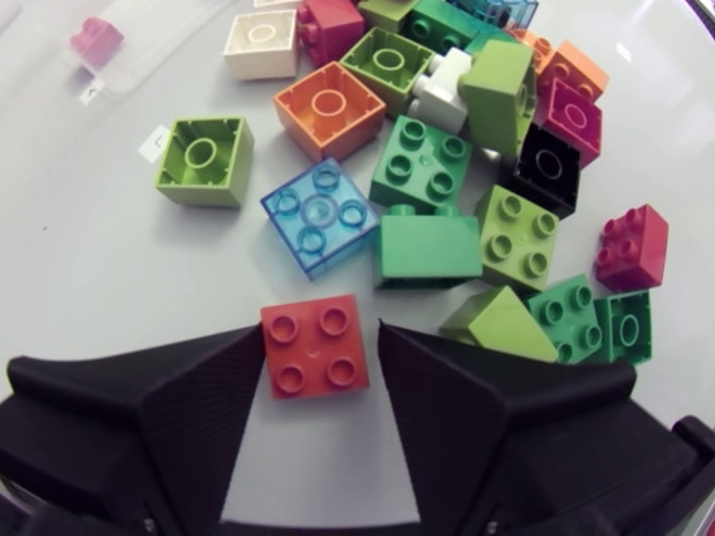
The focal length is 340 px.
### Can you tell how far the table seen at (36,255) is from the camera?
approx. 12.3 centimeters

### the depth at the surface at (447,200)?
approx. 11.6 centimeters

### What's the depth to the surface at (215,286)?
approx. 12.5 centimeters

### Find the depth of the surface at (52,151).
approx. 13.4 centimeters

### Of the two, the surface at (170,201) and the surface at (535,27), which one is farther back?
the surface at (535,27)

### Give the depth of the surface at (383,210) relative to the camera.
approx. 13.2 centimeters

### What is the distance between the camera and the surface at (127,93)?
approx. 14.1 centimeters

